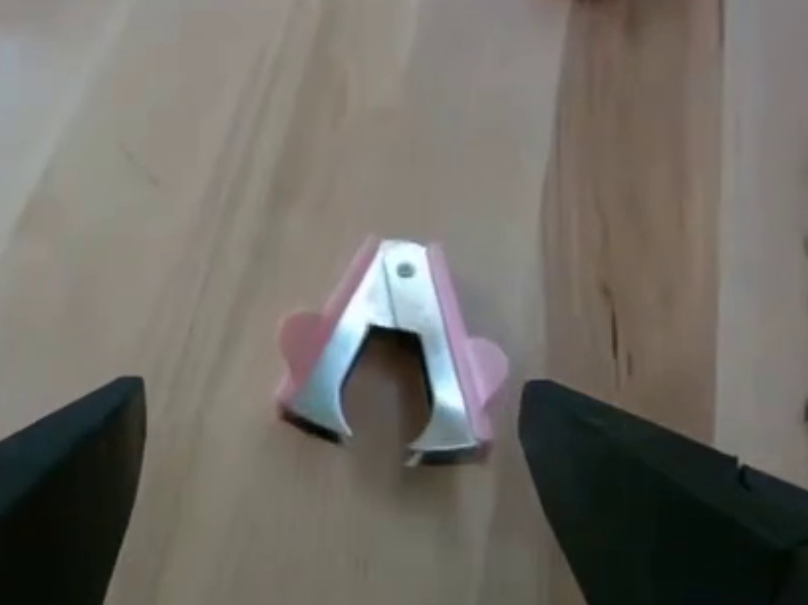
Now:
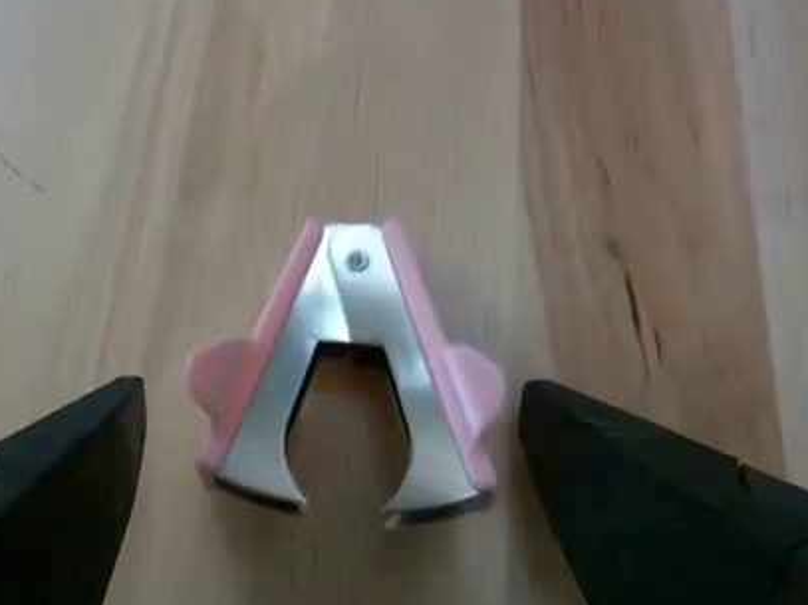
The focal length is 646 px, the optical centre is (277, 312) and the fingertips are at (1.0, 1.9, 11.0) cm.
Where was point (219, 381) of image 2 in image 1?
[297, 341]
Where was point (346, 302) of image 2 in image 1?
[394, 299]
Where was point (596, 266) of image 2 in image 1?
[590, 300]
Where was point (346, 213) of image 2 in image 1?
[399, 232]
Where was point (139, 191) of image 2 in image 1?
[236, 193]
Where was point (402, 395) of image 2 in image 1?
[429, 370]
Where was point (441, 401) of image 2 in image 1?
[459, 377]
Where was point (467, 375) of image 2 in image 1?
[480, 360]
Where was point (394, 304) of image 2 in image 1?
[430, 305]
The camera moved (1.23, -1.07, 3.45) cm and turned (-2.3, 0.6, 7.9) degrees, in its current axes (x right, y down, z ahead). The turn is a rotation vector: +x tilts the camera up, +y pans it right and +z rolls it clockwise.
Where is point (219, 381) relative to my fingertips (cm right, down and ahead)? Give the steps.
Same point in image 1: (297, 341)
Lens distortion: small
Without the rotation = (297, 341) rotated by (2.3, -0.6, -7.9) degrees = (292, 313)
Disparity in x = 292 − 219 = 73 px
Pixels from centre = 292 − 277 = 15 px
Depth = (focal length × move right − pixels from centre × move ahead) ÷ disparity = (646 × 1.23 − 15 × 3.45) ÷ 73 = (794.58 − 51.75) ÷ 73 = 742.83 ÷ 73 = 10.2 cm
Right of the camera = (x − centre x) × depth ÷ focal length = (219 − 277) × 10.2 ÷ 646 = -0.9 cm
Down from the camera = (y − centre y) × depth ÷ focal length = (381 − 312) × 10.2 ÷ 646 = 1.1 cm
Offset = (right, down, depth) − fingertips = (-0.9, 1.1, 10.2) − (1.0, 1.9, 11.0) = (-1.9, -0.8, -0.8) cm
Would closing now pinch that exact spot? maybe
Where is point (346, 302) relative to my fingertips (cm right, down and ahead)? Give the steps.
Same point in image 1: (394, 299)
Lens distortion: small
Without the rotation = (394, 299) rotated by (2.3, -0.6, -7.9) degrees = (383, 258)
Disparity in y = 258 − 302 = -44 px
Pixels from centre = 258 − 312 = -54 px
Depth = (focal length × move down − pixels from centre × move ahead) ÷ disparity = (646 × (-1.07) − (-54) × 3.45) ÷ (-44) = (-691.22 − (-186.3)) ÷ (-44) = -504.92 ÷ (-44) = 11.5 cm
Right of the camera = (x − centre x) × depth ÷ focal length = (346 − 277) × 11.5 ÷ 646 = 1.2 cm
Down from the camera = (y − centre y) × depth ÷ focal length = (302 − 312) × 11.5 ÷ 646 = -0.2 cm
Offset = (right, down, depth) − fingertips = (1.2, -0.2, 11.5) − (1.0, 1.9, 11.0) = (0.2, -2.1, 0.5) cm
Would closing now pinch that exact spot? maybe
